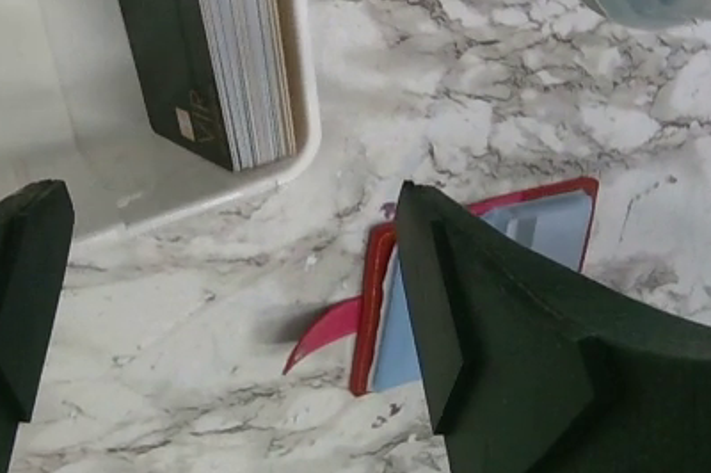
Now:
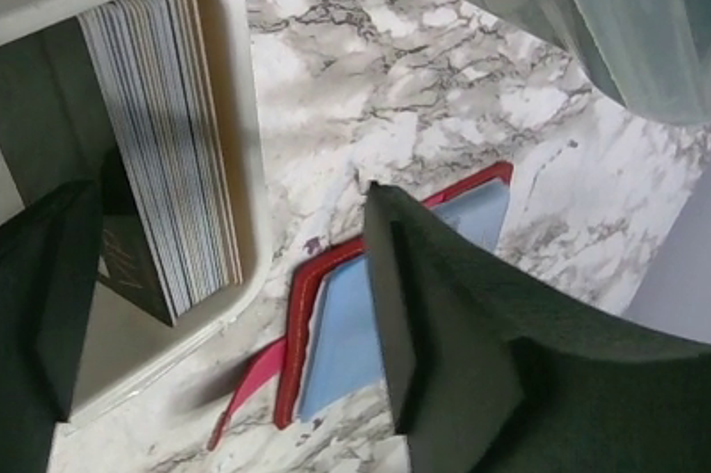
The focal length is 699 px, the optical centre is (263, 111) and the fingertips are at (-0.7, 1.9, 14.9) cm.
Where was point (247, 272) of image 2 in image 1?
[300, 147]
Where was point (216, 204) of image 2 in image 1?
[276, 78]
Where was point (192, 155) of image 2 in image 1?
[259, 33]
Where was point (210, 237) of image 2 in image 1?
[271, 107]
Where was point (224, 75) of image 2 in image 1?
out of view
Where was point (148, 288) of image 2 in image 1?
[217, 138]
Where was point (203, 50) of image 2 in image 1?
out of view
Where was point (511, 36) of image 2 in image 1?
[587, 49]
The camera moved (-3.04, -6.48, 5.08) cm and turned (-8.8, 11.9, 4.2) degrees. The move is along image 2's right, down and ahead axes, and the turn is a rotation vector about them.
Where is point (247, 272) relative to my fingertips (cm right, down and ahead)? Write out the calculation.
Same point in image 1: (300, 147)
Lens distortion: small
Corrected for the turn = (300, 147) rotated by (8.8, -11.9, -4.2) degrees = (152, 41)
Parallax in y = 41 - 272 = -231 px
Pixels from centre = 41 - 111 = -70 px
Depth = (focal length × move down - pixels from centre × move ahead) / parallax = (699 × (-6.48) - (-70) × 5.08) / (-231) = (-4529.52 - (-355.6)) / (-231) = -4173.92 / (-231) = 18.1 cm
Right of the camera = (x - centre x) × depth / focal length = (247 - 263) × 18.1 / 699 = -0.4 cm
Down from the camera = (y - centre y) × depth / focal length = (272 - 111) × 18.1 / 699 = 4.2 cm
Offset = (right, down, depth) - fingertips = (-0.4, 4.2, 18.1) - (-0.7, 1.9, 14.9) = (0.3, 2.3, 3.2) cm
Between the fingers? no
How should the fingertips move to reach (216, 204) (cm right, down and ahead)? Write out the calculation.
Same point in image 1: (276, 78)
Lens distortion: small
Corrected for the turn = (276, 78) rotated by (8.8, -11.9, -4.2) degrees = (121, -29)
Parallax in y = -29 - 204 = -233 px
Pixels from centre = -29 - 111 = -140 px
Depth = (focal length × move down - pixels from centre × move ahead) / parallax = (699 × (-6.48) - (-140) × 5.08) / (-233) = (-4529.52 - (-711.2)) / (-233) = -3818.32 / (-233) = 16.4 cm
Right of the camera = (x - centre x) × depth / focal length = (216 - 263) × 16.4 / 699 = -1.1 cm
Down from the camera = (y - centre y) × depth / focal length = (204 - 111) × 16.4 / 699 = 2.2 cm
Offset = (right, down, depth) - fingertips = (-1.1, 2.2, 16.4) - (-0.7, 1.9, 14.9) = (-0.4, 0.3, 1.5) cm
Between the fingers? maybe
